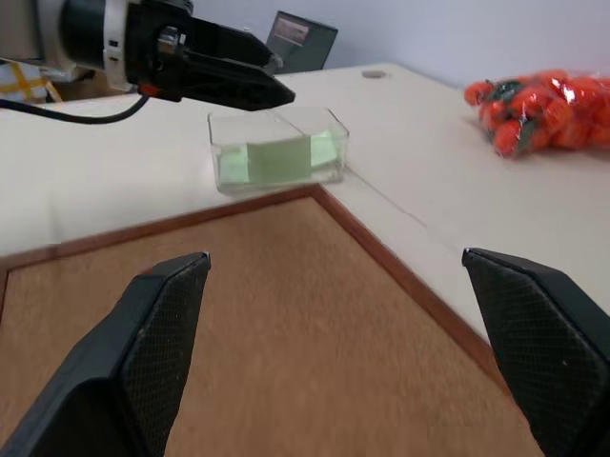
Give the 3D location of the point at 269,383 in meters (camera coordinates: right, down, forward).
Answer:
(-0.017, 0.086, 0.209)

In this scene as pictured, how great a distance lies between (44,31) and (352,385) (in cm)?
27.2

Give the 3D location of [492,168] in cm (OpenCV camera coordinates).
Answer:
(23.6, -7.4, 45.8)

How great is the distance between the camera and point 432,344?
0.770ft

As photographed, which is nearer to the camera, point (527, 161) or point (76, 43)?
point (76, 43)

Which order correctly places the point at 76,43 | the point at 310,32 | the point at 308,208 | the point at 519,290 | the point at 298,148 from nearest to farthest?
the point at 519,290, the point at 76,43, the point at 308,208, the point at 298,148, the point at 310,32

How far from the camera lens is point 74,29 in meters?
0.220

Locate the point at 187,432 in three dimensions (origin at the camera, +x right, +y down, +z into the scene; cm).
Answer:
(-5.6, 10.2, 18.6)

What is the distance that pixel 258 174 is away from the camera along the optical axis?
0.411m

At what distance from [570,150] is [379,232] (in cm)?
35.2

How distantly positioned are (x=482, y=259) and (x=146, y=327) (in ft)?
0.255

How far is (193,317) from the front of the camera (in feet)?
0.286

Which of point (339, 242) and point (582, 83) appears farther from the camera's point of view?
point (582, 83)

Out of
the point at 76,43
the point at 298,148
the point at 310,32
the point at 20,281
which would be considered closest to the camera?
the point at 76,43

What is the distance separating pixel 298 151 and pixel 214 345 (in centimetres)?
25.2

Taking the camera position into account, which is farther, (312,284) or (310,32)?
(310,32)

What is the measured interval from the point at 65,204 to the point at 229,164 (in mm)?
167

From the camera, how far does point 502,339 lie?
0.084m

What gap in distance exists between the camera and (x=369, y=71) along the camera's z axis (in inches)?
31.93

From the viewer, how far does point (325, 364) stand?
22.0 centimetres

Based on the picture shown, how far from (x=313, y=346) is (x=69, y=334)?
0.152 m

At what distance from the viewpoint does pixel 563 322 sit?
0.064 metres

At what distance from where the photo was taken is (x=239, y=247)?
30.5 cm
